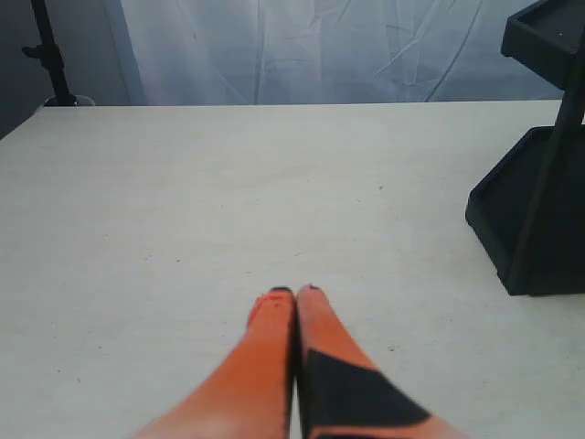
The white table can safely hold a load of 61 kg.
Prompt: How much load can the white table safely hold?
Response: The white table can safely hold 61 kg.

Prompt: how far ahead of the gripper tips is the rack at pixel (539, 192) along its axis
[centimetres] Return JSON.
Response: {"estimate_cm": 19.5}

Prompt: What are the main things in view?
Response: table, black bin rack, orange and black gripper, sheeting, black pole

Prompt: left or right to line up w/ the rack at pixel (539, 192)? Return JSON.
Response: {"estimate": "right"}

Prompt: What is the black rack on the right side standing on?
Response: the white tabletop

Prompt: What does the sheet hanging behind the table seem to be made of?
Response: It seems to be made of translucent plastic.

